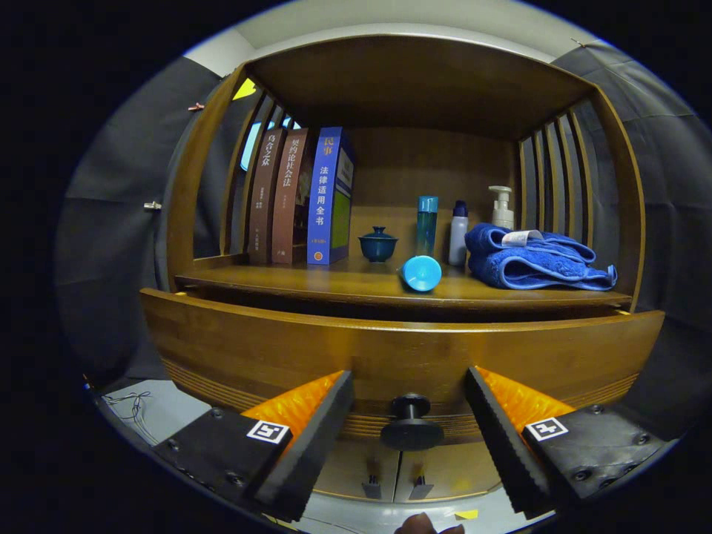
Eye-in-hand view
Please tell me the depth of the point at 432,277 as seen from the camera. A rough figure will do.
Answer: 21cm
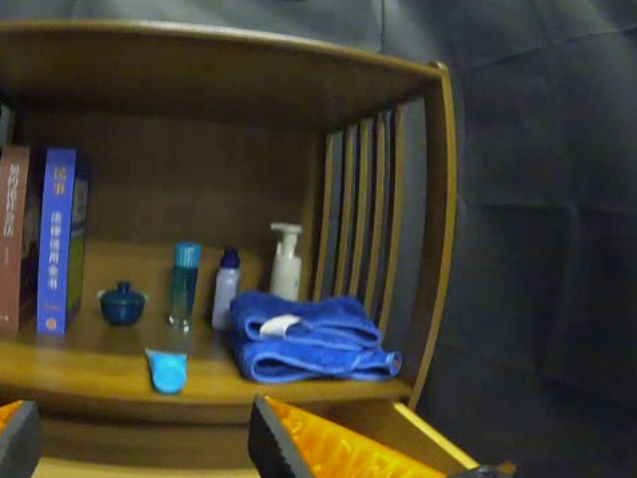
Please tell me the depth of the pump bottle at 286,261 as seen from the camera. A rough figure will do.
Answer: 64cm
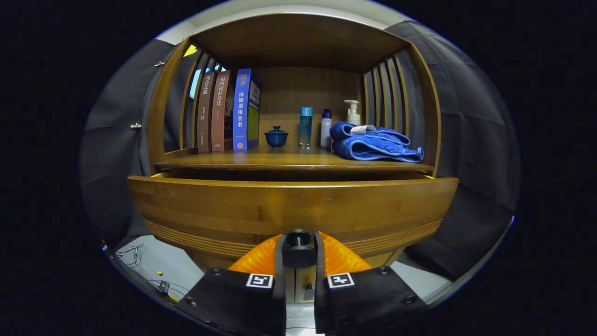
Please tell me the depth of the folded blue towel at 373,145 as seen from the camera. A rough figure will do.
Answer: 25cm
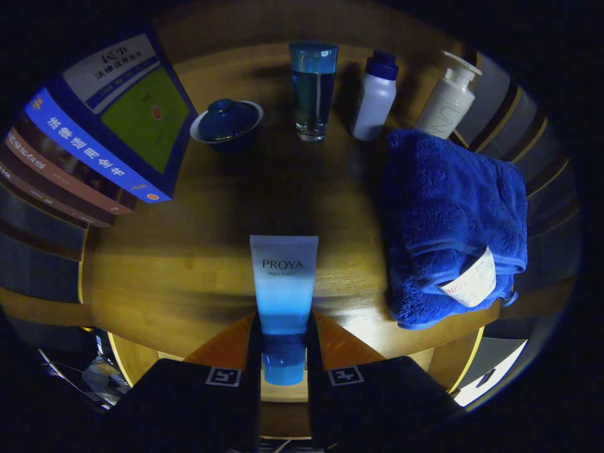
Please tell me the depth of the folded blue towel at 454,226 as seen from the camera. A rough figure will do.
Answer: 10cm
